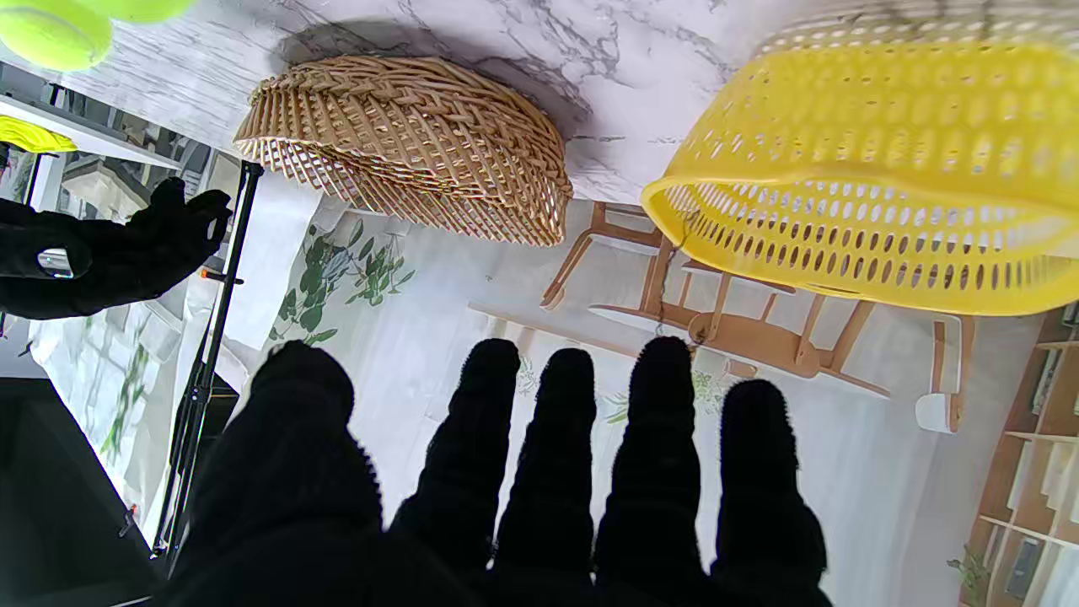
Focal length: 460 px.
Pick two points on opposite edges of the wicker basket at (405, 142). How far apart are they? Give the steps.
Real span ≈ 24.3 cm
Edge pixels: (251, 96), (568, 176)
Apparent span = √((568 − 251)² + (176 − 96)²) = 327 px
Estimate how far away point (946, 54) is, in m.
0.150
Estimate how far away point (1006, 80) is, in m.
0.137
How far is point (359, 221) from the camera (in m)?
1.046
